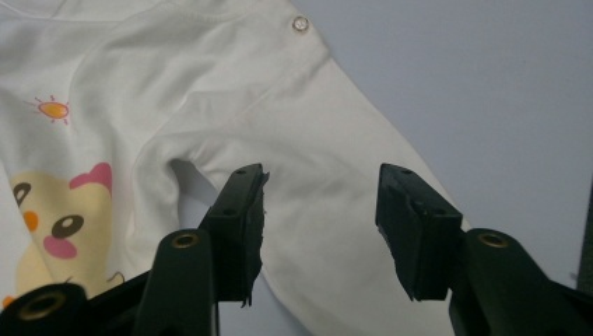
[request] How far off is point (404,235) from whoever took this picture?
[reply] 7.9 cm
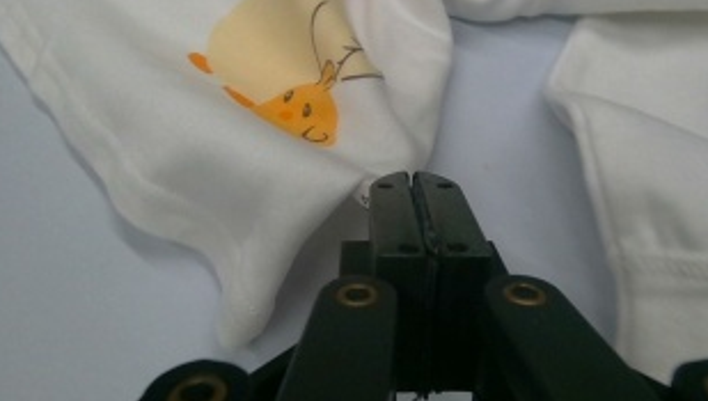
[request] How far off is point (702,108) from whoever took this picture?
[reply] 15.3 cm
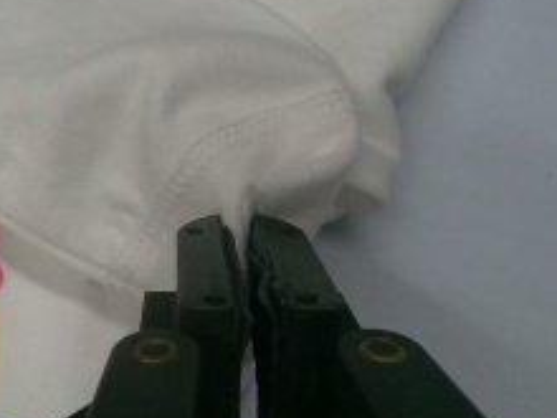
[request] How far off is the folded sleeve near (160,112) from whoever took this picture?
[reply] 9.7 cm
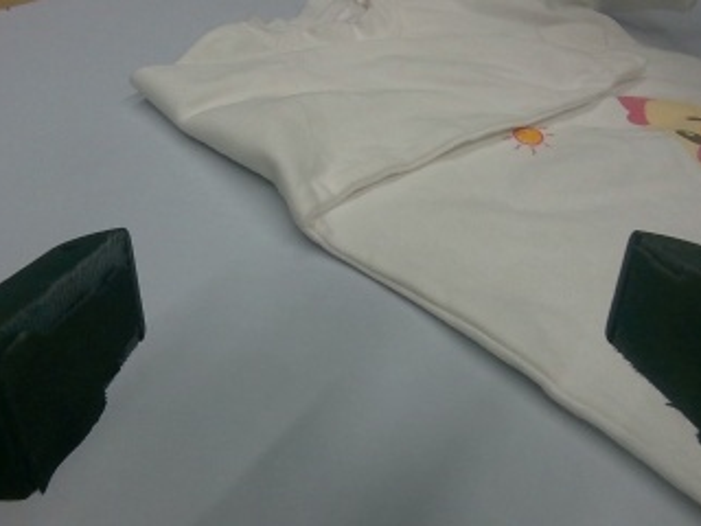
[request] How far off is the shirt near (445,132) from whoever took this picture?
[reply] 22.3 cm
